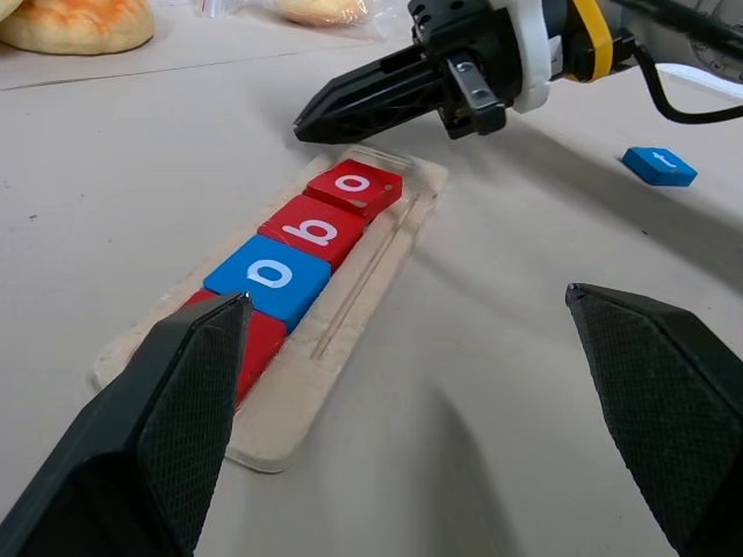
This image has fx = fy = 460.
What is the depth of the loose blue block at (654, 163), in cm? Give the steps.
Actual size ≈ 4.1 cm
Edges: (632, 147), (684, 186)
Size in the image = √((684 - 632)² + (186 - 147)²) = 65 px
Depth = focal length × actual size / size in the image = 460 × 4.1 / 65 = 29.0 cm
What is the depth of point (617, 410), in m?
0.084
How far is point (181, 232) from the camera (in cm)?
18.9
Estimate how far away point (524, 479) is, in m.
0.131
